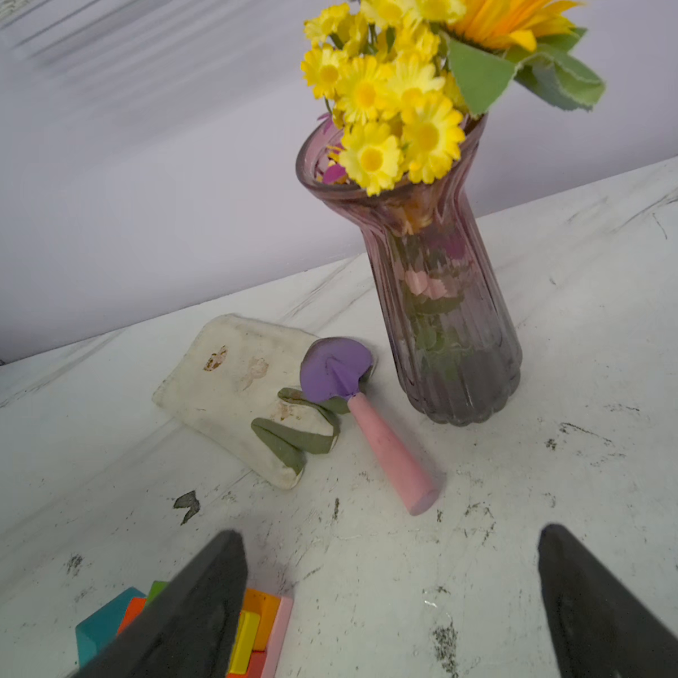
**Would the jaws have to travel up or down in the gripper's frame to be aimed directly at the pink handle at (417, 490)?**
You'd move down.

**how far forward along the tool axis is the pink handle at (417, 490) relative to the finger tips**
Estimated 13.0 cm.

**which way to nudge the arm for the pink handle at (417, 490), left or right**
Confirmed: right.

